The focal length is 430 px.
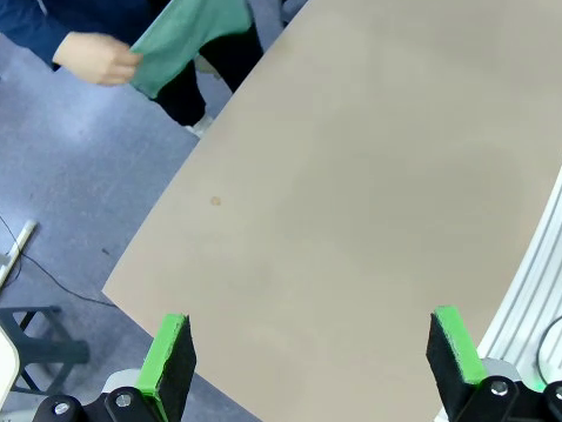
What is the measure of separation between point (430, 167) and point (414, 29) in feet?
0.985

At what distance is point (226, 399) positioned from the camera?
4.973 feet

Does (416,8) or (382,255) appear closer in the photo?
(382,255)

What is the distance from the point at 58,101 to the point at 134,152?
0.729m

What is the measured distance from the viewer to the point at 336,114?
0.745 m

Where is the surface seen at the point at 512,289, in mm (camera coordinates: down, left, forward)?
(151, -433, 713)

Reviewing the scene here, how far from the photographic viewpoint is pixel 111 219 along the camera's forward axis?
183.8 cm

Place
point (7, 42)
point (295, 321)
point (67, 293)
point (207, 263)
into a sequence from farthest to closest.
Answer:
point (7, 42) → point (67, 293) → point (207, 263) → point (295, 321)

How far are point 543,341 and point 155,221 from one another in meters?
0.760

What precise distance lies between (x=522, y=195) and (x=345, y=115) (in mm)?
340

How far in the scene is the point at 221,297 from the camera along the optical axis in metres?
0.694

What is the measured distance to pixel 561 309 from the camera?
0.680m

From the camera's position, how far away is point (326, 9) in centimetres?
82.5

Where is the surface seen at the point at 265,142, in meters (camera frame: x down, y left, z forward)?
(-0.122, 0.029, 0.759)

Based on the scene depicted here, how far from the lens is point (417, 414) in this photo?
57.0 cm

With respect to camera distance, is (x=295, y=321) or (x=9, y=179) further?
(x=9, y=179)

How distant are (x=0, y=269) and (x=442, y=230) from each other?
2102mm

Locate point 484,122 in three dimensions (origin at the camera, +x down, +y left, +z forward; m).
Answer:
(-0.155, -0.356, 0.679)

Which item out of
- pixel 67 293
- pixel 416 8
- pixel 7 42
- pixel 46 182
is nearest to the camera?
pixel 416 8

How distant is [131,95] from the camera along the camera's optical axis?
79.81 inches

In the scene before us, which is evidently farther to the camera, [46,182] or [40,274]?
[46,182]

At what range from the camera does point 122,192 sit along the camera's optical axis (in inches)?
73.38

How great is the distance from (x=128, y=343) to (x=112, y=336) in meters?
0.090
